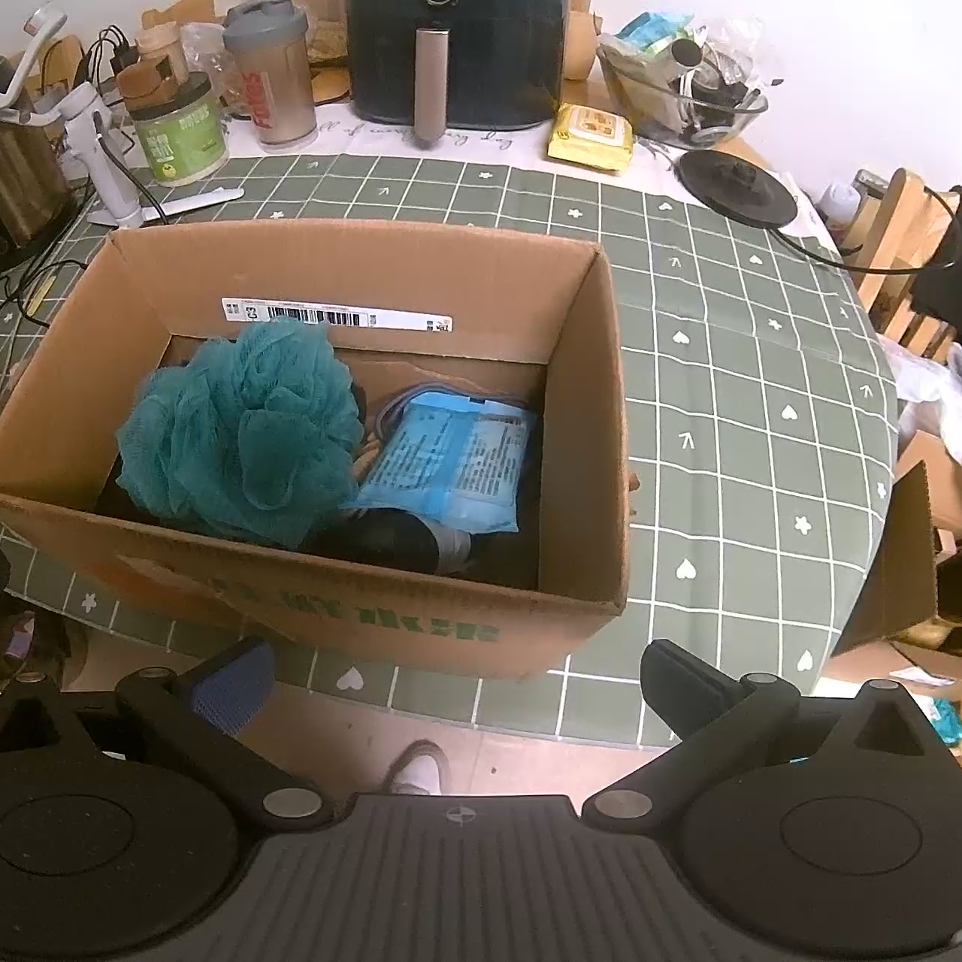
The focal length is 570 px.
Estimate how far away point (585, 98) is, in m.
0.613
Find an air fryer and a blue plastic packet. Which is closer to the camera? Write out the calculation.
Air fryer: at (457, 52), depth ≈ 45.0 cm
Blue plastic packet: at (453, 454), depth ≈ 28.2 cm
Comparison: 28.2 < 45.0
Closer to the camera: blue plastic packet
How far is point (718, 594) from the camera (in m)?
0.335
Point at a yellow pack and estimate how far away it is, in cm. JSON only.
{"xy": [589, 136], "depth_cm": 49.7}
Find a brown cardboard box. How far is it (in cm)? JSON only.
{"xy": [347, 609], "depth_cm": 20.3}
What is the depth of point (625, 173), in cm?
52.8
